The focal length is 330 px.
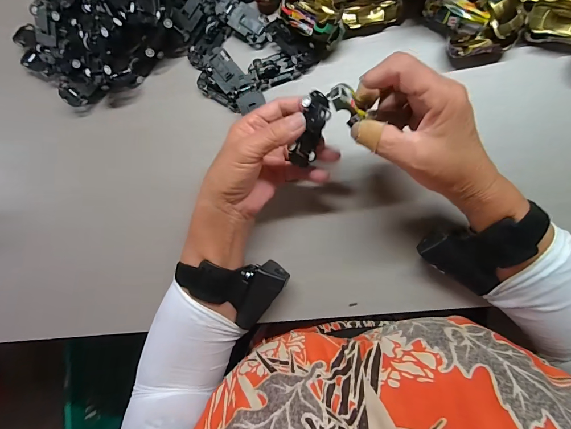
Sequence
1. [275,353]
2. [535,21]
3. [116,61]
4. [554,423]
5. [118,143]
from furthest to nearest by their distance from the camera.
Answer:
[118,143] → [116,61] → [535,21] → [275,353] → [554,423]

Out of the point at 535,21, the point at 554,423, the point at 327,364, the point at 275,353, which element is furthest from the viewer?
the point at 535,21

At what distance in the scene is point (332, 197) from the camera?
0.357 m

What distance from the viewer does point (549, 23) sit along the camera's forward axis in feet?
1.026

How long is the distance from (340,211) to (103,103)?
12.42 inches

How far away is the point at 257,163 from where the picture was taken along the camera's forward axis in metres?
0.281

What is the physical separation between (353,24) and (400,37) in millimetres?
53

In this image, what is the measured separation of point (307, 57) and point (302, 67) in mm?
12

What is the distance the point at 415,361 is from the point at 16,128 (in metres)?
0.615

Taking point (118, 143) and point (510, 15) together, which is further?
point (118, 143)

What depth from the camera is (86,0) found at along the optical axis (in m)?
0.374

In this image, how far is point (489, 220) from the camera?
251 mm

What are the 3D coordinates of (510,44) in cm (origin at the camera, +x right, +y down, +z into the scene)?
(22.4, -16.9, 31.9)

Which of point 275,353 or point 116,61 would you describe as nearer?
point 275,353

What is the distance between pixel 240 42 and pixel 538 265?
1.221 ft

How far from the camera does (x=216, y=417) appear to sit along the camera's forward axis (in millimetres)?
262

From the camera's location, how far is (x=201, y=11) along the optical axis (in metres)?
0.370

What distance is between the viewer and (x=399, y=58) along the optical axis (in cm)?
22.4

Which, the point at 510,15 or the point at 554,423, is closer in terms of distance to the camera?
the point at 554,423

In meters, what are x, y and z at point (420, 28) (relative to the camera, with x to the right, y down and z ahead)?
(0.145, -0.198, 0.346)

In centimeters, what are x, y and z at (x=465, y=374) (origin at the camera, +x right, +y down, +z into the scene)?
(12.3, 10.9, 21.9)

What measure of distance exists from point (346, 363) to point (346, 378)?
1.4 cm

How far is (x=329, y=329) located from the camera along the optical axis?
35.2 centimetres
